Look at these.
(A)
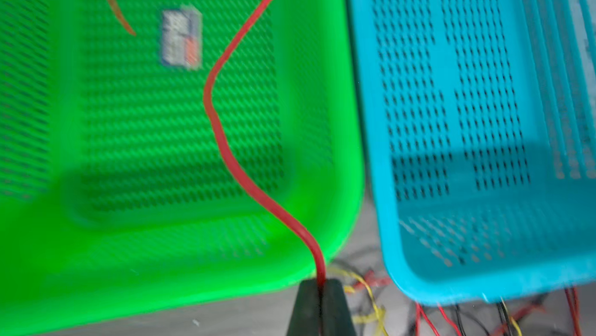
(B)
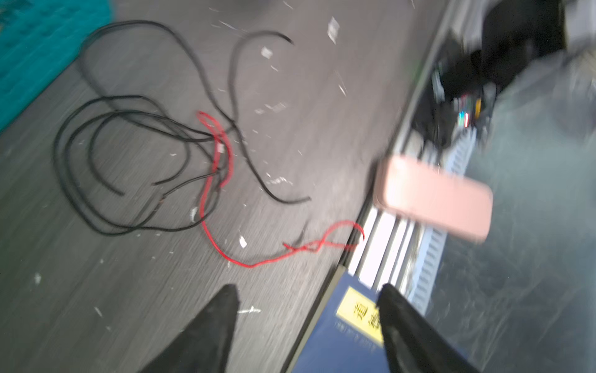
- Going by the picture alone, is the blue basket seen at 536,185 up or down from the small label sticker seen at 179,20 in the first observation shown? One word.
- down
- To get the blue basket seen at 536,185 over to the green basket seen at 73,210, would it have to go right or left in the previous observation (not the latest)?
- left
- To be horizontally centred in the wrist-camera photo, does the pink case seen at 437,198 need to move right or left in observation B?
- left
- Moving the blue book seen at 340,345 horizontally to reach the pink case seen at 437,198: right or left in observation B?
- right
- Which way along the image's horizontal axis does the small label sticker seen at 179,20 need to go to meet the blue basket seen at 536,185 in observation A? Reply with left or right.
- right
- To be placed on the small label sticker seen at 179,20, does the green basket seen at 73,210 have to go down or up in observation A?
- up
